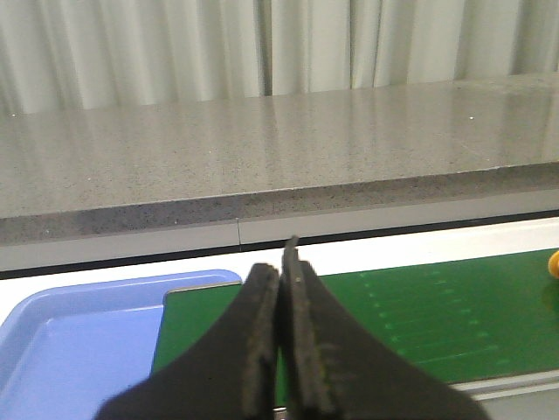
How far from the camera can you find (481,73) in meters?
1.250

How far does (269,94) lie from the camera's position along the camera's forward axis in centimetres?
120.9

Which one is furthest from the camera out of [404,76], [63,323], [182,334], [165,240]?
[404,76]

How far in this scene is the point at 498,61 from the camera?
4.024 feet

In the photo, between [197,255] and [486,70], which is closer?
[197,255]

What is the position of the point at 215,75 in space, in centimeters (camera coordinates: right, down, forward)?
(-17.7, -31.2, 116.6)

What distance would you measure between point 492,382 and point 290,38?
3.262 feet

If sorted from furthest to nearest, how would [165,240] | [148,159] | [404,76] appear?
[404,76]
[148,159]
[165,240]

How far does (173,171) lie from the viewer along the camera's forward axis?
689 millimetres

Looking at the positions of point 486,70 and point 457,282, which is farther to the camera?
point 486,70

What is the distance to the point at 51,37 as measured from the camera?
108.5 cm

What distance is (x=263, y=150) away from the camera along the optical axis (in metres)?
0.763

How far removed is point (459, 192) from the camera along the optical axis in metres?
0.630

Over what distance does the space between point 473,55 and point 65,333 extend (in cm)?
123.2

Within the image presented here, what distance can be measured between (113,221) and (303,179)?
27.1cm

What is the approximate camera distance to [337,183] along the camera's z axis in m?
0.609

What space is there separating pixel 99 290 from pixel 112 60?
80.1 centimetres

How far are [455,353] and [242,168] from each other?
1.410 ft

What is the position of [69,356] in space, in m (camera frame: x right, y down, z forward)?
(-0.222, 0.175, 0.455)

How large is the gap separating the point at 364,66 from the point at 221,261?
785 millimetres

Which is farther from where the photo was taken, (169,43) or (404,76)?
(404,76)

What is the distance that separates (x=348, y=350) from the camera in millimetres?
74

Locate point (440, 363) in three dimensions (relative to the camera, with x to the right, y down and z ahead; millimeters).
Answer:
(125, 134, 335)
